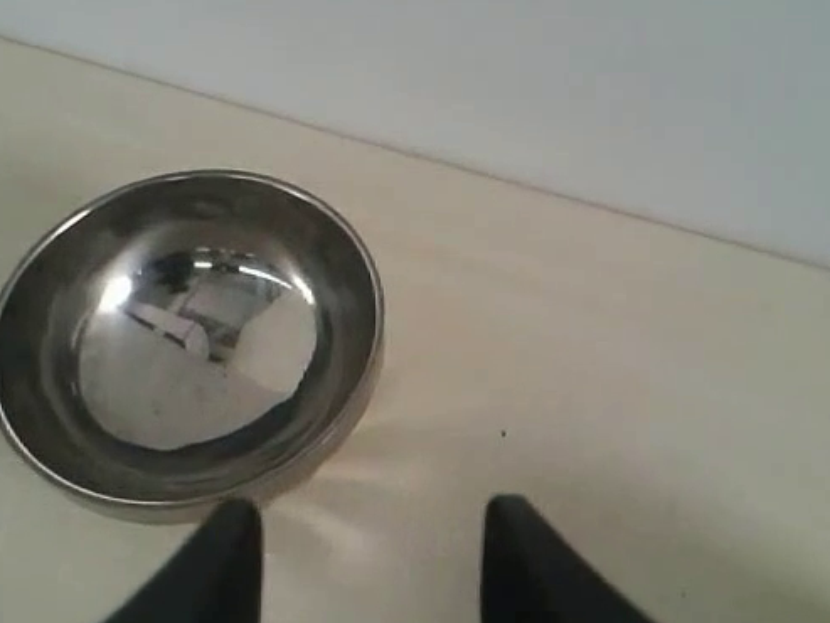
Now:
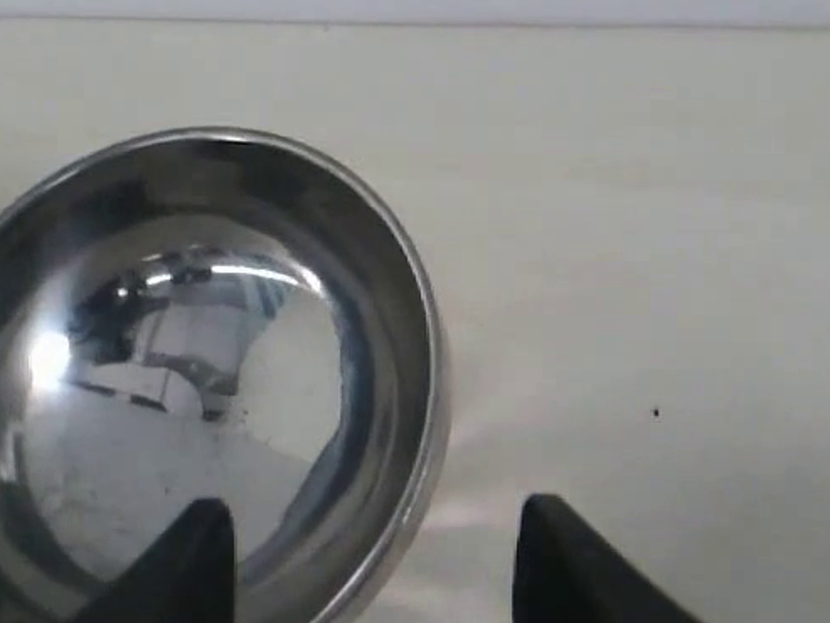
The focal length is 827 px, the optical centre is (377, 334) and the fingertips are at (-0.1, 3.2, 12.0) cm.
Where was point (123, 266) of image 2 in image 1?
[183, 248]
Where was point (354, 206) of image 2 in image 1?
[348, 249]
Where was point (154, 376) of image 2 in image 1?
[183, 323]
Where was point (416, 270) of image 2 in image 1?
[377, 292]
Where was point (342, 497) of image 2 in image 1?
[292, 422]
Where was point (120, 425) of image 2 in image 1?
[154, 348]
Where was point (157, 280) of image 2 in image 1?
[202, 265]
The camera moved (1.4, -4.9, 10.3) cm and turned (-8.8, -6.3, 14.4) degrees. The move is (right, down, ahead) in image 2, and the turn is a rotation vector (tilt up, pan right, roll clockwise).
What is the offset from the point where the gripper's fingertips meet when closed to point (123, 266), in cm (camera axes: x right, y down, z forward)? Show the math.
In image 1: (183, 248)
Lens distortion: small
With the camera's turn undone = (183, 248) rotated by (8.8, 6.3, -14.4) degrees = (242, 161)
Disparity in x = 242 - 123 = 119 px
Pixels from centre = 242 - 377 = -135 px
Depth = (focal length · move right - pixels from centre · move ahead) / disparity = (827 · 1.4 - (-135) · 10.3) / 119 = (1157.8 - (-1390.5)) / 119 = 2548.3 / 119 = 21.4 cm
Right of the camera = (x - centre x) · depth / focal length = (123 - 377) · 21.4 / 827 = -6.6 cm
Down from the camera = (y - centre y) · depth / focal length = (266 - 334) · 21.4 / 827 = -1.8 cm
From the fingertips = (right, down, depth) - fingertips = (-6.6, -1.8, 21.4) - (-0.1, 3.2, 12.0) = (-6.5, -5.0, 9.4) cm
Between the fingers? no
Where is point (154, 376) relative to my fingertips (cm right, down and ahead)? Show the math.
In image 1: (183, 323)
Lens distortion: small
With the camera's turn undone = (183, 323) rotated by (8.8, 6.3, -14.4) degrees = (262, 235)
Disparity in y = 235 - 376 = -141 px
Pixels from centre = 235 - 334 = -99 px
Depth = (focal length · move down - pixels from centre · move ahead) / disparity = (827 · (-4.9) - (-99) · 10.3) / (-141) = (-4052.3 - (-1019.7)) / (-141) = -3032.6 / (-141) = 21.5 cm
Right of the camera = (x - centre x) · depth / focal length = (154 - 377) · 21.5 / 827 = -5.8 cm
Down from the camera = (y - centre y) · depth / focal length = (376 - 334) · 21.5 / 827 = 1.1 cm
From the fingertips = (right, down, depth) - fingertips = (-5.8, 1.1, 21.5) - (-0.1, 3.2, 12.0) = (-5.7, -2.1, 9.5) cm
Between the fingers? no
